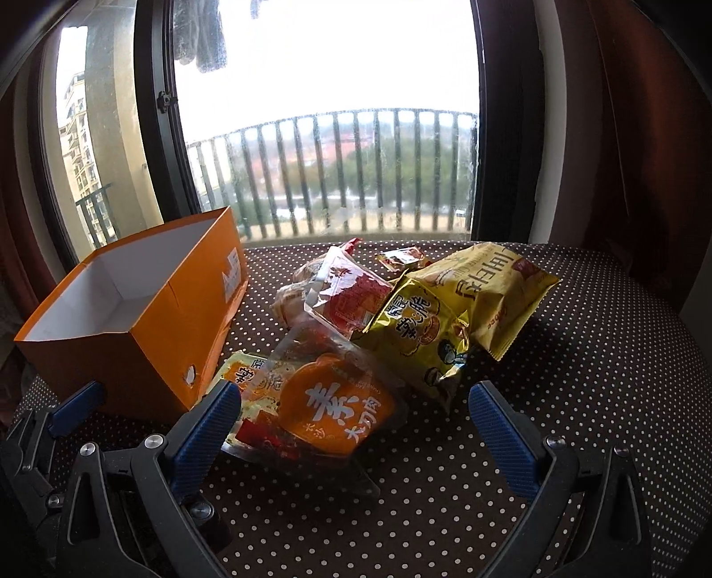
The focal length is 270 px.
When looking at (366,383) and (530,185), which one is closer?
(366,383)

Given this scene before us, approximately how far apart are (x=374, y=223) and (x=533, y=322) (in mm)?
474

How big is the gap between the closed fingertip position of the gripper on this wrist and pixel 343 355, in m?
0.066

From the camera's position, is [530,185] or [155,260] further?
[530,185]

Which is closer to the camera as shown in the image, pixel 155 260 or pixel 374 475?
pixel 374 475

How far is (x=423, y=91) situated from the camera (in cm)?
43.7

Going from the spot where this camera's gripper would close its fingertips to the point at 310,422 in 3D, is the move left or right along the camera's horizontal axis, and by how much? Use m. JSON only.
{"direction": "left", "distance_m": 0.028}

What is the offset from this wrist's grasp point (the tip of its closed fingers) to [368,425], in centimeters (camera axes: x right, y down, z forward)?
(0.8, 3.9, 3.1)

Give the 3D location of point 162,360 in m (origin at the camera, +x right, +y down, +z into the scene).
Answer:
(-0.140, 0.041, 0.164)

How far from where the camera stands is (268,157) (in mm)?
558

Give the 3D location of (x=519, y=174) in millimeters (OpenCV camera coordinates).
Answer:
(348, -274, 450)

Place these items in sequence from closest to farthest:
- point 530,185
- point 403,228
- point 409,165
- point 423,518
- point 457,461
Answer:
point 423,518
point 457,461
point 530,185
point 409,165
point 403,228

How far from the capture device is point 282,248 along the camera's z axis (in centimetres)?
45.3

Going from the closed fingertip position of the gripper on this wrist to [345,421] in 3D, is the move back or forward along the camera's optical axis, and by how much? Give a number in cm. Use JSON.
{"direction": "forward", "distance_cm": 3.3}

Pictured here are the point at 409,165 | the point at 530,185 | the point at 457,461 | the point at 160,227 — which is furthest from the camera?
the point at 409,165

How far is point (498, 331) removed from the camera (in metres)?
0.208

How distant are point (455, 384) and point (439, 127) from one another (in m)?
0.547

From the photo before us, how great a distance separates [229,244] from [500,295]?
11.34 inches

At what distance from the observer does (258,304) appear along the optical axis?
334 mm

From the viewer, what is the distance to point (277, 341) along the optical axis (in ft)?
0.919

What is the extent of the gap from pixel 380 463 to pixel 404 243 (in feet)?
1.128

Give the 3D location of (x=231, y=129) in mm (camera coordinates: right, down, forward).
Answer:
(-287, -416, 505)

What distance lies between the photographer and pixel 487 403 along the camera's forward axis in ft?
0.286

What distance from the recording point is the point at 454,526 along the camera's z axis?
0.420 ft

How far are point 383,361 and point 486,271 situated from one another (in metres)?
0.139

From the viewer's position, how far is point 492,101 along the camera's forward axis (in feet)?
1.264

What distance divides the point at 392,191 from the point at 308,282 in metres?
0.451
